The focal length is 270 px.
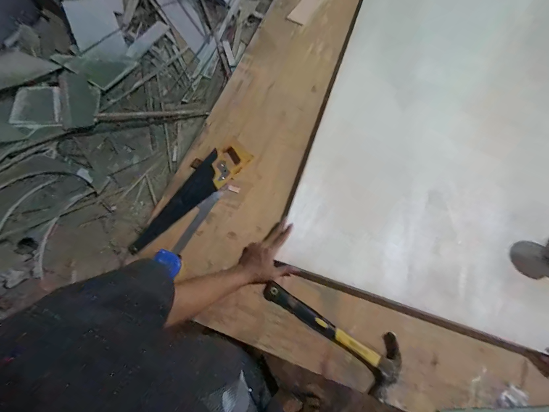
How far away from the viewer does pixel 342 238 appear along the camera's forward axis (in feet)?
2.18

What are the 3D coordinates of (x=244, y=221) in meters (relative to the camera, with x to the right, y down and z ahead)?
(-0.082, 0.042, 0.731)

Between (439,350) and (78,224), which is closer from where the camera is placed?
(439,350)

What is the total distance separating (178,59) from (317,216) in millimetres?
1929

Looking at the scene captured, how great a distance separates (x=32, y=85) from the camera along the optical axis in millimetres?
1656

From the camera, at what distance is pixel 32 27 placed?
1882mm

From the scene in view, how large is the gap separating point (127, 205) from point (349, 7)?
58.25 inches

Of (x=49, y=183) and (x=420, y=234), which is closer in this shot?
(x=420, y=234)

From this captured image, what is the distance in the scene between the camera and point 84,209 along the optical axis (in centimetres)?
154.1

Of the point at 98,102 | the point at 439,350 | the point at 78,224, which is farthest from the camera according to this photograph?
the point at 98,102

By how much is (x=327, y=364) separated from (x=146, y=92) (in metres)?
2.00

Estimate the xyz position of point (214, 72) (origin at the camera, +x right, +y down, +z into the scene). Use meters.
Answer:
(-0.431, -0.956, 1.949)

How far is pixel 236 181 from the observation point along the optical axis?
753 mm

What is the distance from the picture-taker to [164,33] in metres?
2.03

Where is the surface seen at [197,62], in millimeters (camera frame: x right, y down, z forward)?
(-560, -1048, 1993)

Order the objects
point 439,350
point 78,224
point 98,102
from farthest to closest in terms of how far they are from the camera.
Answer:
point 98,102 → point 78,224 → point 439,350

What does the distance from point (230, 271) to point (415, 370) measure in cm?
45.7

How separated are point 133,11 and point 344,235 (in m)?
2.34

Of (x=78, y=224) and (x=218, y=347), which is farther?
(x=78, y=224)

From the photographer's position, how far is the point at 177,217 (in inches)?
28.63

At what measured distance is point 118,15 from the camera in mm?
1979

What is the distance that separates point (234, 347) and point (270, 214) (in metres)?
0.33

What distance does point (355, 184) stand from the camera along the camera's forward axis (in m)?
0.71
